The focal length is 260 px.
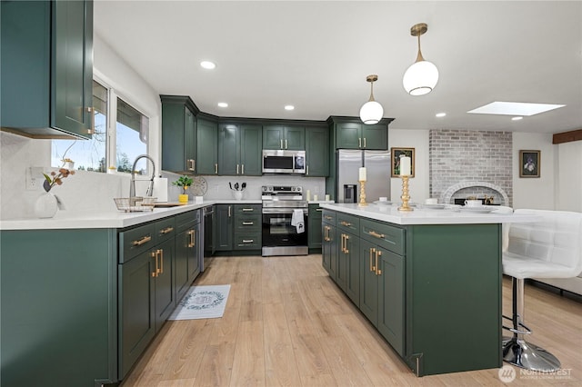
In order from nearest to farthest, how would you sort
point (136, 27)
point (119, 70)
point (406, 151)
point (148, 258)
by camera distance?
point (148, 258) → point (136, 27) → point (119, 70) → point (406, 151)

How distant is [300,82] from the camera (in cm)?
325

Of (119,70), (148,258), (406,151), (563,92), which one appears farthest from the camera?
(406,151)

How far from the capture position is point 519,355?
1.72 metres

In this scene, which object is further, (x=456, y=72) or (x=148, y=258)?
(x=456, y=72)

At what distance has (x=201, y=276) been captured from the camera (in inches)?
137

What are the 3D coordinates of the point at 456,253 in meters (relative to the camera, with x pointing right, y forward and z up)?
(1.00, 1.59, -0.36)

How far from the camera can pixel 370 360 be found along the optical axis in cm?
172

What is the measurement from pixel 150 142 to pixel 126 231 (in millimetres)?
2652

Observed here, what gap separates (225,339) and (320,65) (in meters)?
2.72

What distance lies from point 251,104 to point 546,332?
4147 millimetres

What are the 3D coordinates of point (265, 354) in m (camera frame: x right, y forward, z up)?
(-0.18, 1.78, -1.09)

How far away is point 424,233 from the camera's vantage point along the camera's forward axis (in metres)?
1.56

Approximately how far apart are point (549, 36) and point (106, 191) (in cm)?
415

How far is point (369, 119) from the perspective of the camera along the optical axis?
2.79m

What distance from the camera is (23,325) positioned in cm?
124

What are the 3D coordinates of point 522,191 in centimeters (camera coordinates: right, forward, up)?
(529, 602, 5)

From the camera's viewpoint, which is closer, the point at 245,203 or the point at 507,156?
the point at 245,203

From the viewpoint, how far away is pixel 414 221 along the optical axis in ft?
4.99

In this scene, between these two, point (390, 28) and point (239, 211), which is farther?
point (239, 211)

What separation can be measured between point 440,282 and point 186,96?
12.4 feet

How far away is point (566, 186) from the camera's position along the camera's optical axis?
5.94 meters

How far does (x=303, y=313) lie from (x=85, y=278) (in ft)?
5.60
